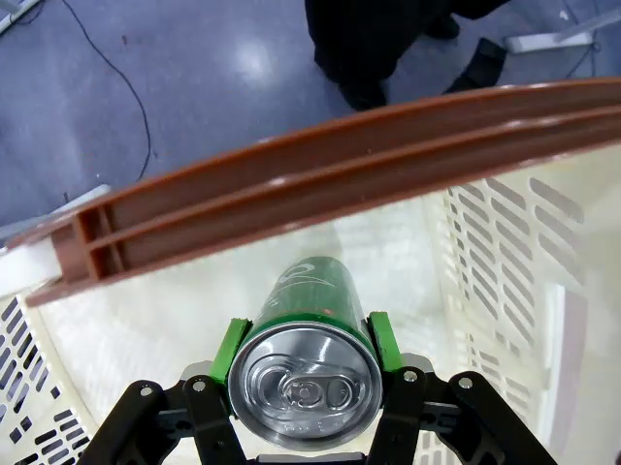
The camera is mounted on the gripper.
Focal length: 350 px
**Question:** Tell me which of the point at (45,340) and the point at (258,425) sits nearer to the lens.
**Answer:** the point at (258,425)

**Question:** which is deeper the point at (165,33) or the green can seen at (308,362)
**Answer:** the point at (165,33)

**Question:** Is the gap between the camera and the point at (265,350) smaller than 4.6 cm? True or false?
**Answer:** false

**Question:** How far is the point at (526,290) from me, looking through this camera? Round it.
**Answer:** about 14 cm

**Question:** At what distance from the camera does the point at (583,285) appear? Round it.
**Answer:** about 10 cm

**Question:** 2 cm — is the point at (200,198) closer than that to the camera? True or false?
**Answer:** false

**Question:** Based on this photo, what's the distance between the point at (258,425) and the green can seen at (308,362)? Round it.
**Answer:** about 3 cm

